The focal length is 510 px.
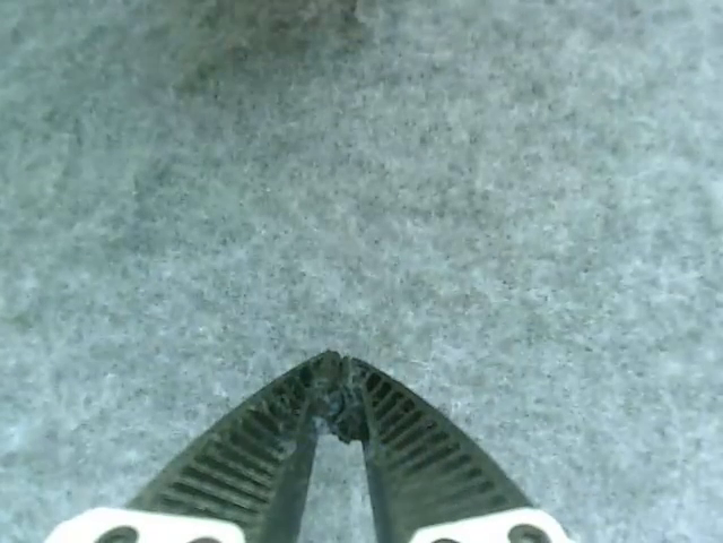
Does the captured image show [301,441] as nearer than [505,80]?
Yes

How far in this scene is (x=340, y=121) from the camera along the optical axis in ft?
0.489

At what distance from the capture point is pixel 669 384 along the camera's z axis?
133 millimetres

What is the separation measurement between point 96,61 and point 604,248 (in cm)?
16.0

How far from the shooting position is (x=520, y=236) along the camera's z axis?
14.1 cm

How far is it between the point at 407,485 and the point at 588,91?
0.394ft

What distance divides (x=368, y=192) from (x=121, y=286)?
2.95 inches

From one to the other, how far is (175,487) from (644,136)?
0.144 metres

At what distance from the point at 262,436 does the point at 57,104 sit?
0.410ft

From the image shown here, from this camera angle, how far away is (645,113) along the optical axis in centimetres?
14.4

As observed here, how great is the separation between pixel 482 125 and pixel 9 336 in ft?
0.483

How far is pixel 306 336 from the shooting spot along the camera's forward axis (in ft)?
0.458

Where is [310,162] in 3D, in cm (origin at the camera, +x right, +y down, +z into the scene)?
(-1.9, -3.2, 14.8)

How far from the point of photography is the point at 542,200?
5.59 inches

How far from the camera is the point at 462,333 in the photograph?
0.137 metres

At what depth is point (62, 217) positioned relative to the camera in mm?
149

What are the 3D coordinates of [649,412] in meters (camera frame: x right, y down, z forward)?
(0.071, 0.036, 0.132)

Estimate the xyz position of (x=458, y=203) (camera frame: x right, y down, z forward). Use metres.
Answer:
(0.024, -0.019, 0.143)

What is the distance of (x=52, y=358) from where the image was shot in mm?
143
